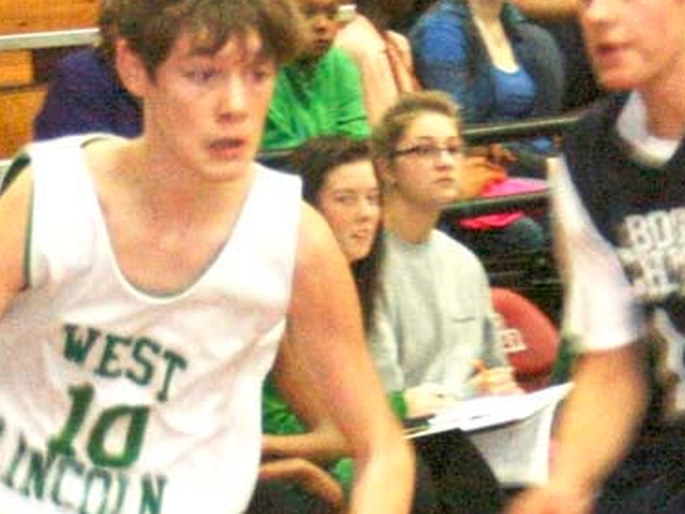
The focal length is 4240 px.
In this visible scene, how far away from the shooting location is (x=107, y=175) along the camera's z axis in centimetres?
566

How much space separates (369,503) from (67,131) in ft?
17.9

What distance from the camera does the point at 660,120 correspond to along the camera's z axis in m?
5.81

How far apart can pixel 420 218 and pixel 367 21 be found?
234cm

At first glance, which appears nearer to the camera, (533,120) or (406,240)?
(406,240)

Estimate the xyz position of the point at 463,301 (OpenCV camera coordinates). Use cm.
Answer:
(28, 10, 984)

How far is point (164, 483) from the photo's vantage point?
5.77 m

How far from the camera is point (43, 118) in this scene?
1104 cm

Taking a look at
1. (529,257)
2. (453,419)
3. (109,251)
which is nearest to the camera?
(109,251)

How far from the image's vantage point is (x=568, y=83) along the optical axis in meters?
14.2

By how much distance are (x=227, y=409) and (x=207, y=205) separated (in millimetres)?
353

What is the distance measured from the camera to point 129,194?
5634mm

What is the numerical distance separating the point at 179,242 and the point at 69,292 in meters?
0.16

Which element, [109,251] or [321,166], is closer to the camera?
[109,251]

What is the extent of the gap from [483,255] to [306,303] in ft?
19.6

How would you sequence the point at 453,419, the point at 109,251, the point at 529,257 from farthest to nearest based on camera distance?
the point at 529,257 > the point at 453,419 > the point at 109,251

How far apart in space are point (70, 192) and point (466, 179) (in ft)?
21.1

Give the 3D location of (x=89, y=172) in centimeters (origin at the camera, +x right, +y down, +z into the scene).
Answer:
(-34, -11, 564)

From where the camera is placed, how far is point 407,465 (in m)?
5.62

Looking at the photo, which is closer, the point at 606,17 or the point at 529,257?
the point at 606,17

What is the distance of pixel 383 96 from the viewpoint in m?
12.0

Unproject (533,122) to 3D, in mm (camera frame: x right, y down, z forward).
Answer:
(521, -368, 11607)

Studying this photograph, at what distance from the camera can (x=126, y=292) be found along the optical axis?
5620mm
